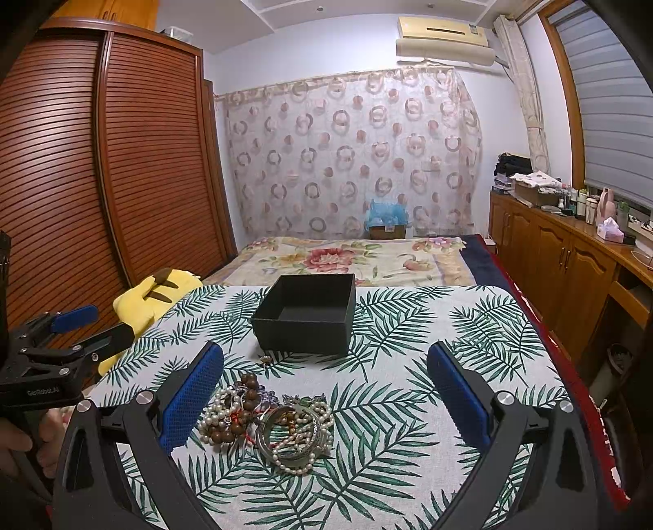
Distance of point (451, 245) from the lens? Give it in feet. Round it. around 4 feet
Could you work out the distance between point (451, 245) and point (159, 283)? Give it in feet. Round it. around 5 feet
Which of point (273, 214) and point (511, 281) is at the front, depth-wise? point (511, 281)
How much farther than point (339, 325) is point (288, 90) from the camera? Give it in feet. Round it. around 5 feet
